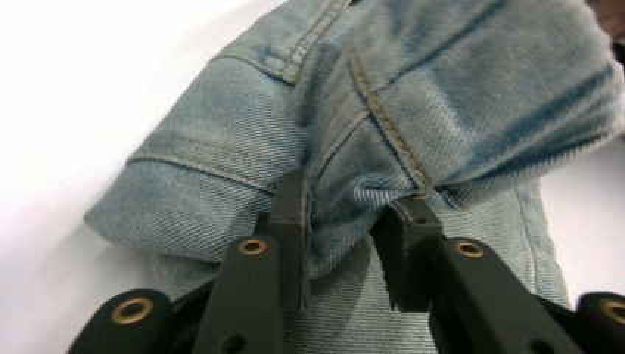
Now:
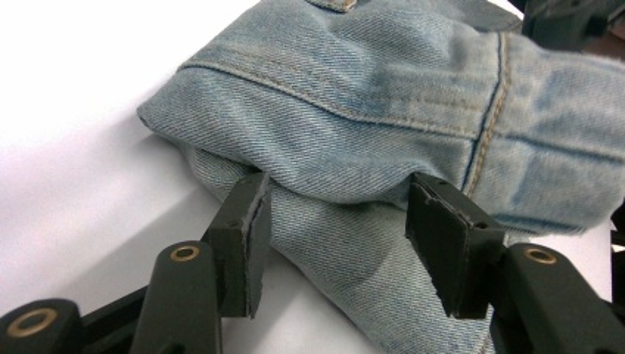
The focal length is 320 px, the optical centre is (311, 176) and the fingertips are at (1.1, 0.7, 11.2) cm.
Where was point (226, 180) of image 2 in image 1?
[190, 282]
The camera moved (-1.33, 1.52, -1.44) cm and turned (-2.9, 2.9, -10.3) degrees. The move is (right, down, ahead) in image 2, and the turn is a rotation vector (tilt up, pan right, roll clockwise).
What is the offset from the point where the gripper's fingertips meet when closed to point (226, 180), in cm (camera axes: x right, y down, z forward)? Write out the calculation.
In image 1: (190, 282)
Lens distortion: small
Without the rotation = (190, 282) rotated by (2.9, -2.9, 10.3) degrees = (157, 242)
Parallax in x = 157 - 226 = -69 px
Pixels from centre = 157 - 311 = -154 px
Depth = (focal length · move right - pixels from centre · move ahead) / parallax = (320 · (-1.33) - (-154) · (-1.44)) / (-69) = (-425.6 - 221.76) / (-69) = -647.36 / (-69) = 9.4 cm
Right of the camera = (x - centre x) · depth / focal length = (226 - 311) · 9.4 / 320 = -2.5 cm
Down from the camera = (y - centre y) · depth / focal length = (180 - 176) · 9.4 / 320 = 0.1 cm
Offset = (right, down, depth) - fingertips = (-2.5, 0.1, 9.4) - (1.1, 0.7, 11.2) = (-3.6, -0.6, -1.8) cm
Between the fingers? maybe
